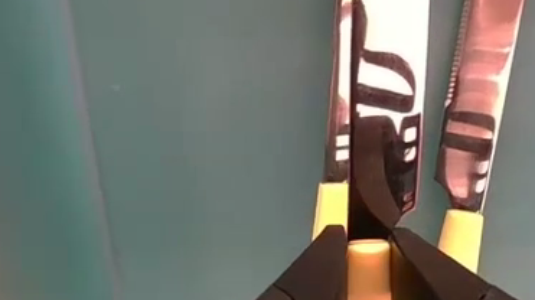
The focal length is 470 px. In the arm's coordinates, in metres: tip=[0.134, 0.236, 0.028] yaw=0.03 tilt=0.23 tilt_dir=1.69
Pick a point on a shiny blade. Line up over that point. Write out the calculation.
Shiny blade: pixel (339, 107)
Spot straight below the gripper: (368, 246)
Offset right in the image ~ -0.007 m
Offset up in the image ~ 0.032 m
Image right, in the arm's axes = (cos(yaw), sin(yaw)) = (cos(0.03), sin(0.03)) = (1.000, 0.030)
Image up, in the arm's axes = (-sin(yaw), cos(yaw)) = (-0.030, 1.000)
Move = offset right * image right + offset up * image up = -0.007 * (1.000, 0.030) + 0.032 * (-0.030, 1.000) = (-0.008, 0.032) m
Goal = tip + move = (0.134, 0.236) + (-0.008, 0.032) = (0.126, 0.268) m
Length of the move = sqrt((-0.008)**2 + 0.032**2) = 0.033 m
Lined up before the move (within 0.02 m)? 0.033 >= 0.02, so no
